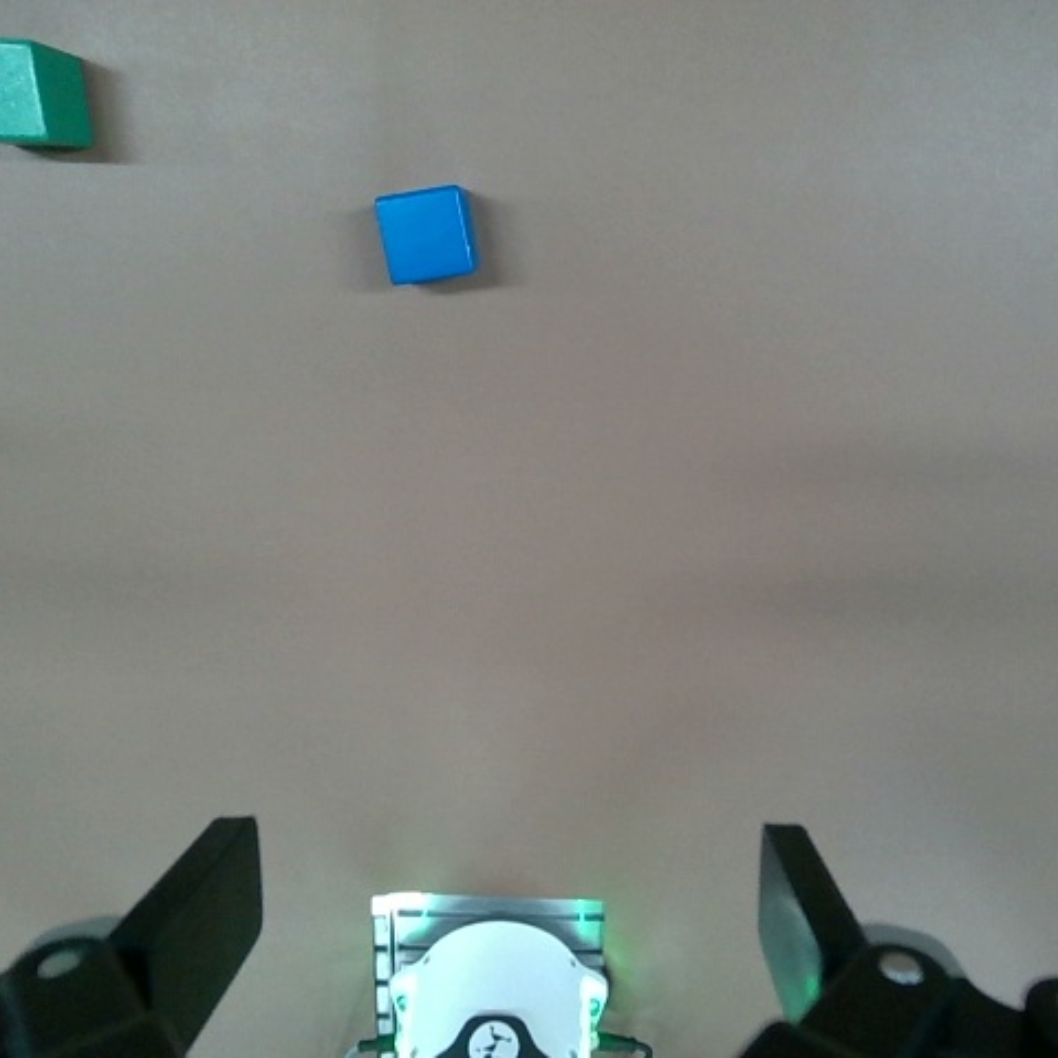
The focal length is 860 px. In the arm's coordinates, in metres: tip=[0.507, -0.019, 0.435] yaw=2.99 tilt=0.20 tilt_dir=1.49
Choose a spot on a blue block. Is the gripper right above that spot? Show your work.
Blue block: pixel (426, 225)
Going straight down, the gripper lands at: (543, 421)
Gap right in the image: about -0.063 m
Gap up in the image: about 0.124 m
Image right, in the arm's axes = (cos(yaw), sin(yaw)) = (cos(2.99), sin(2.99)) = (-0.989, 0.151)
Image up, in the arm's axes = (-sin(yaw), cos(yaw)) = (-0.151, -0.989)
Move = gap right * image right + gap up * image up = -0.063 * (-0.989, 0.151) + 0.124 * (-0.151, -0.989) = (0.044, -0.132) m
Target = tip + move = (0.507, -0.019) + (0.044, -0.132) = (0.551, -0.151) m
Distance to move = sqrt(0.044^2 + (-0.132)^2) = 0.139 m
Lined up (within 0.02 m)? 0.139 >= 0.02, so no
